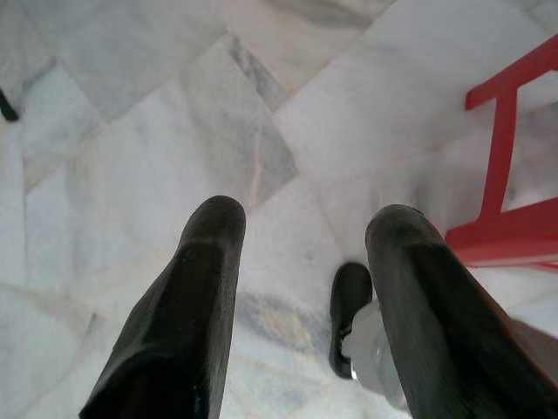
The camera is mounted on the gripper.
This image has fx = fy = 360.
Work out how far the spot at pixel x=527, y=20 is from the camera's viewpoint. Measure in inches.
27.7in

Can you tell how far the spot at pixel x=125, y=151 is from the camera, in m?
0.719m

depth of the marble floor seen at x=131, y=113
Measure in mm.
730mm

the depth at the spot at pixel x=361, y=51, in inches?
27.7in

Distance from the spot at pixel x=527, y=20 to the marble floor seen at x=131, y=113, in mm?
826mm

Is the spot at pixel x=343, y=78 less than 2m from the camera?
yep

